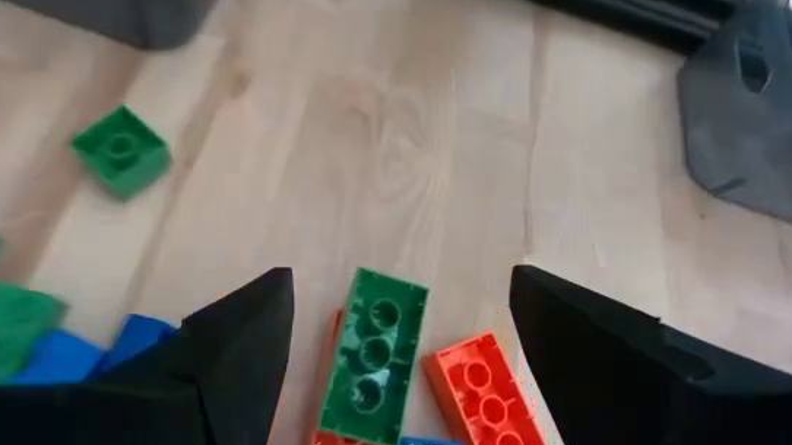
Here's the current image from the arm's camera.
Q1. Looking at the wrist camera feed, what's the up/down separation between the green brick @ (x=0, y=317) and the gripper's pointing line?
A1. 0.049 meters down

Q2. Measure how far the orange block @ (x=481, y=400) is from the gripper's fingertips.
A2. 0.127 meters

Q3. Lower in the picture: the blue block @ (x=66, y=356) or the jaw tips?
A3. the blue block @ (x=66, y=356)

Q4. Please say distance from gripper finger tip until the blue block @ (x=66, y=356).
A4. 0.137 meters

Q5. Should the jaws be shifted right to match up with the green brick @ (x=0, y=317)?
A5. nope

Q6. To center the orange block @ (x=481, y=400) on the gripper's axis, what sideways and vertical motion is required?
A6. 0.043 meters right, 0.098 meters down

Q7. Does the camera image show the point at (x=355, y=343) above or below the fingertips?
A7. below

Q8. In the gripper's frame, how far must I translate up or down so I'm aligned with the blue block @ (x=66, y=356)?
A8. 0.056 meters down

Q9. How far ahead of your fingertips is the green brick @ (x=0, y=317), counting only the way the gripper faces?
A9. 0.058 meters

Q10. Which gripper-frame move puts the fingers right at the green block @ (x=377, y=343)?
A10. 0.003 meters left, 0.064 meters down, 0.063 meters forward

